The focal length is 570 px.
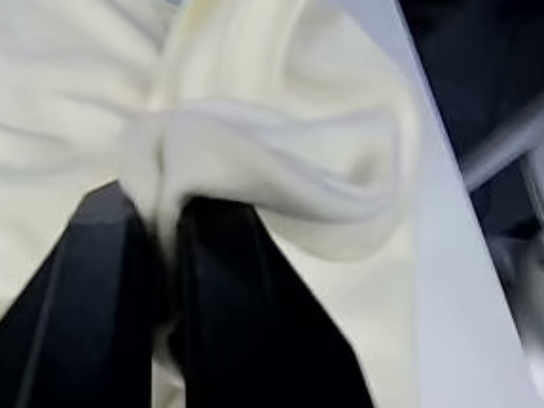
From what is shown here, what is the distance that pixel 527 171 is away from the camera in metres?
0.318

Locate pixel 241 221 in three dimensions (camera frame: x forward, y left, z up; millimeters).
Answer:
(73, 4, -2)

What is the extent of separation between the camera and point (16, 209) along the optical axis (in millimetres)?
192

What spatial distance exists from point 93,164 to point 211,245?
0.161 meters

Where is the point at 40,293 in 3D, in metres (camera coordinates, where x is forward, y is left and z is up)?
(0.064, 0.027, -0.010)

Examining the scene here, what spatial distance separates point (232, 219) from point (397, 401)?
173mm

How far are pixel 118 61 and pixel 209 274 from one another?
0.715 ft

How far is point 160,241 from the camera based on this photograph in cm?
7.5

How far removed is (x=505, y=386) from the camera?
10.02 inches

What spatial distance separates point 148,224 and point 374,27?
348mm

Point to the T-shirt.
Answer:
[247,19]

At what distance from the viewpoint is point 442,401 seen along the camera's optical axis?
0.767ft

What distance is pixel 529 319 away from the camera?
0.303 metres

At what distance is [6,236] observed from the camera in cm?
18.6

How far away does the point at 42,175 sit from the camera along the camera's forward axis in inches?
8.04
